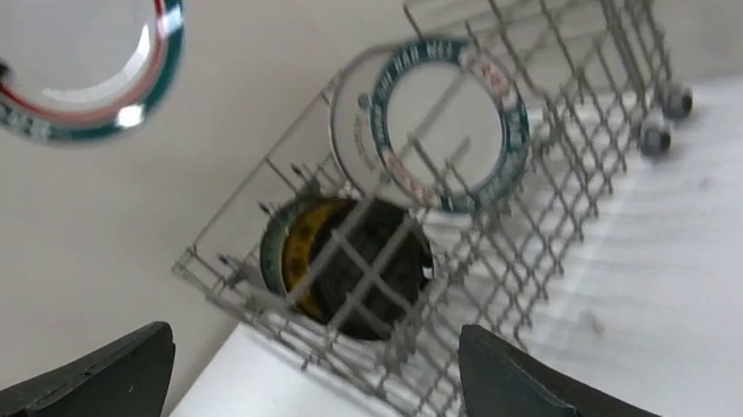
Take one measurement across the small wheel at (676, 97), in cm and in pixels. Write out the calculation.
True size ≈ 3.5 cm
Edge pixels: (676, 84), (676, 120)
Size in the image = 120 − 84 = 36 px
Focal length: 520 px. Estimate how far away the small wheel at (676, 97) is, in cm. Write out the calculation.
Depth = focal length × true size ÷ size in the image = 520 × 3.5 ÷ 36 = 50.6 cm
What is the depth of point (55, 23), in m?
0.408
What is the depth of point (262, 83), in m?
0.826
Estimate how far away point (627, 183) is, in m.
0.518
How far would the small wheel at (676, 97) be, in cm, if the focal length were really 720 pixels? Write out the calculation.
Depth = focal length × true size ÷ size in the image = 720 × 3.5 ÷ 36 = 70.0 cm
